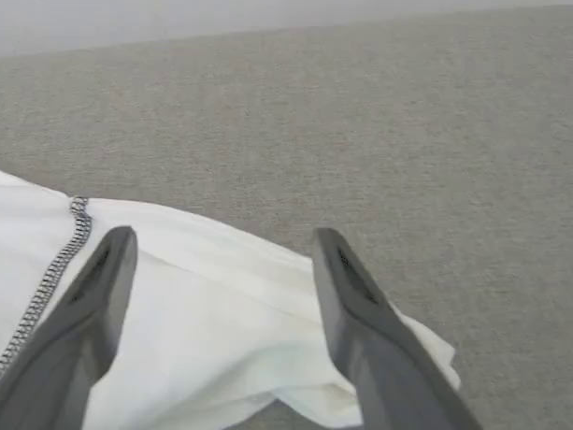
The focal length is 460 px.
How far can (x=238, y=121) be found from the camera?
28.7cm

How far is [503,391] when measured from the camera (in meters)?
0.195

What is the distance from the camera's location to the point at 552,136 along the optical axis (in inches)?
11.18

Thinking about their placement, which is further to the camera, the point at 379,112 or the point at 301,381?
the point at 379,112

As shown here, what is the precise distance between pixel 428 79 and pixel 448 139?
0.062m

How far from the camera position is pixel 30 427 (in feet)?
0.201

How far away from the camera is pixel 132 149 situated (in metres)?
0.268

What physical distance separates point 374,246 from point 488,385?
0.239 feet

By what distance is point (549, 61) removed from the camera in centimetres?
33.8

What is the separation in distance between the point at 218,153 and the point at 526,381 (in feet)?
0.596

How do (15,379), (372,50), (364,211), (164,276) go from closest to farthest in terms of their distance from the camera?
(15,379), (164,276), (364,211), (372,50)

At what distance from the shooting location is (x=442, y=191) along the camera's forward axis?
0.835ft

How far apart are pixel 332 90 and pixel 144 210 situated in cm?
15.8

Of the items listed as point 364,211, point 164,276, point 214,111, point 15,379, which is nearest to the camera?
point 15,379

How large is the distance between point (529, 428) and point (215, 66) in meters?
0.276

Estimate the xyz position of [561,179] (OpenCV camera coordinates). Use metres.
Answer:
(0.145, -0.020, 0.263)

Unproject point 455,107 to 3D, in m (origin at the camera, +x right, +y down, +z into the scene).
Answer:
(0.104, -0.068, 0.299)

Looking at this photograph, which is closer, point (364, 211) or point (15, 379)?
point (15, 379)

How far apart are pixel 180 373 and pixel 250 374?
0.026m

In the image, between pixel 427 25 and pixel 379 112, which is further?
pixel 427 25

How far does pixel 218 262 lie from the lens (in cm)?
19.6

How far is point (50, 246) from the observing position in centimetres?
20.8

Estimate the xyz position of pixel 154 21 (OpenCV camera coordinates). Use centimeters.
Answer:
(-14.7, -21.5, 48.6)
